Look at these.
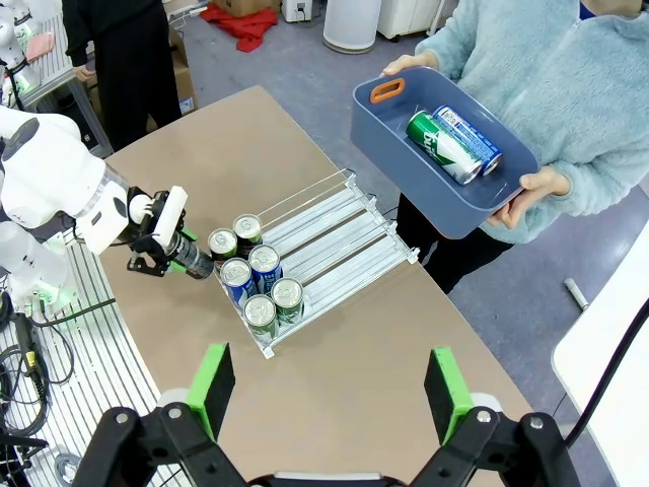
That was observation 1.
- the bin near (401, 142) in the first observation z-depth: 53 cm
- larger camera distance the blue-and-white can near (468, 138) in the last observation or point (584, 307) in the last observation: point (584, 307) in the last observation
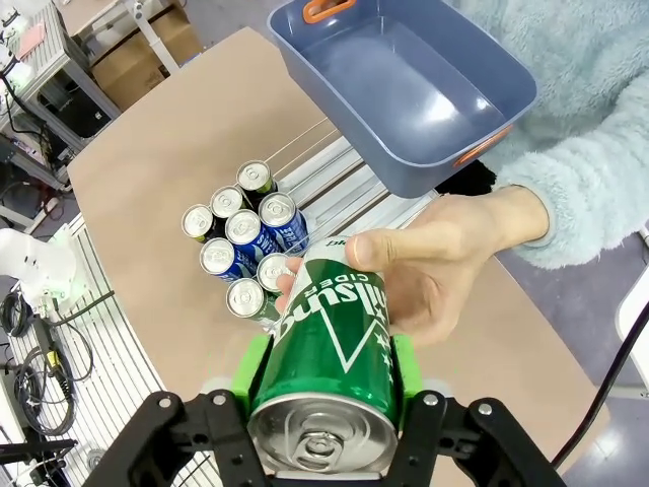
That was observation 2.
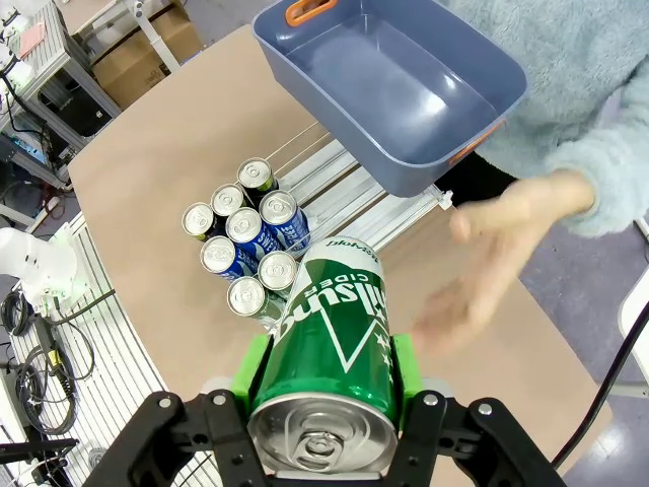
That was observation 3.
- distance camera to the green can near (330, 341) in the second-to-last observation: 11 cm
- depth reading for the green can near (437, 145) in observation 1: 57 cm
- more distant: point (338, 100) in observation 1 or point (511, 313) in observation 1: point (338, 100) in observation 1
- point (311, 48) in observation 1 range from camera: 240 cm
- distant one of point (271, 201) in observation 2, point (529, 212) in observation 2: point (271, 201) in observation 2
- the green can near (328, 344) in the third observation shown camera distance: 11 cm
